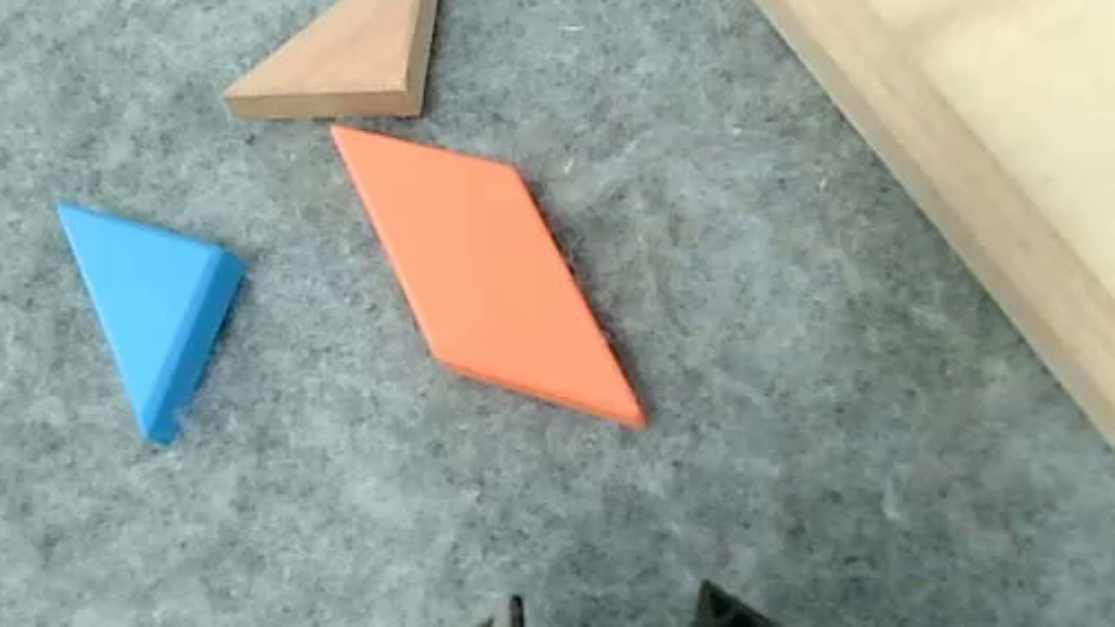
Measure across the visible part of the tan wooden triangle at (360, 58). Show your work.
Real span: about 2.6 cm
Opposite edges: (324, 12), (407, 116)
Span in the image = sqrt((407 - 324)^2 + (116 - 12)^2) = 133 px
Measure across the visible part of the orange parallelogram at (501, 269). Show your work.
Real span: about 2.7 cm
Opposite edges: (415, 314), (555, 241)
Span in the image = sqrt((555 - 415)^2 + (314 - 241)^2) = 158 px
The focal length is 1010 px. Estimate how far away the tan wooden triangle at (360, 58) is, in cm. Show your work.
Depth = focal length * real span / span in the image = 1010 * 2.6 / 133 = 19.7 cm
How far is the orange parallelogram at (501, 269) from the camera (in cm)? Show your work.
Depth = focal length * real span / span in the image = 1010 * 2.7 / 158 = 17.3 cm
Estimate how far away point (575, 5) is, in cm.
18.7
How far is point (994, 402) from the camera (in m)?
0.161
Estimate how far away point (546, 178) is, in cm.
18.2
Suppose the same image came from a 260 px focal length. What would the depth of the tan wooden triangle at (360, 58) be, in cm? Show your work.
Depth = focal length * real span / span in the image = 260 * 2.6 / 133 = 5.1 cm
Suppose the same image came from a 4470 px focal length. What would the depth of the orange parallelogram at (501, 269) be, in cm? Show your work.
Depth = focal length * real span / span in the image = 4470 * 2.7 / 158 = 76.4 cm
